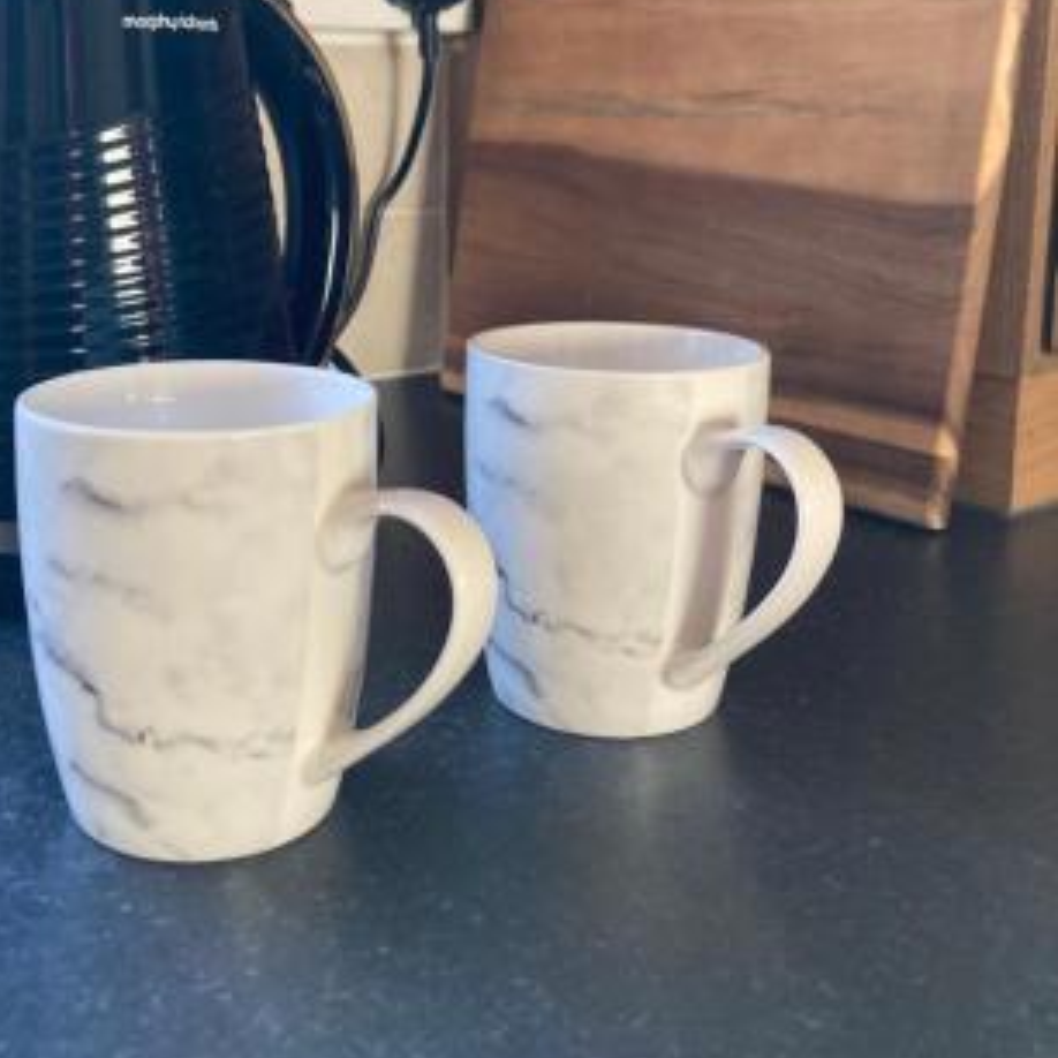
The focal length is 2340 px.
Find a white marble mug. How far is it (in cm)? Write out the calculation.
Position in the image: (216, 596)
Endpoints: (209, 364), (223, 859)
Size in pixels = √((223 - 209)² + (859 - 364)²) = 495 px
Actual size ≈ 12.7 cm
Depth = focal length × actual size / size in pixels = 2340 × 12.7 / 495 = 60.0 cm
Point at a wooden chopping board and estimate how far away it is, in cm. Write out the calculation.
Position in the image: (758, 178)
Endpoints: (475, 95), (987, 247)
Size in pixels = √((987 - 475)² + (247 - 95)²) = 534 px
Actual size ≈ 20.5 cm
Depth = focal length × actual size / size in pixels = 2340 × 20.5 / 534 = 89.8 cm
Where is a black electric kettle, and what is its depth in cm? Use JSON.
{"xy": [91, 184], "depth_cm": 73.5}
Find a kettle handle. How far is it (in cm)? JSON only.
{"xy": [305, 164], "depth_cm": 85.4}
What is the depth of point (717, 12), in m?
0.927
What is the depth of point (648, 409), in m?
0.648
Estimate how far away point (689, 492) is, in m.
0.653
